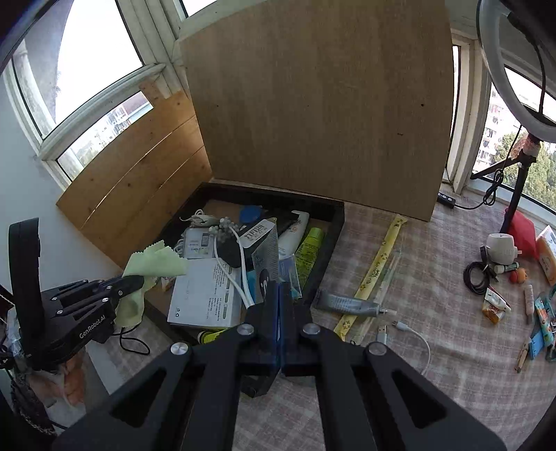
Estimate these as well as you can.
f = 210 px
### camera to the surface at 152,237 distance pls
Along the camera's viewing axis, the surface at 152,237 is 47.0 cm out.

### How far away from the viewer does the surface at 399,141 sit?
Along the camera's viewing axis, the surface at 399,141 is 27.6 cm out.

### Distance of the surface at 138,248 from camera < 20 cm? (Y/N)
N

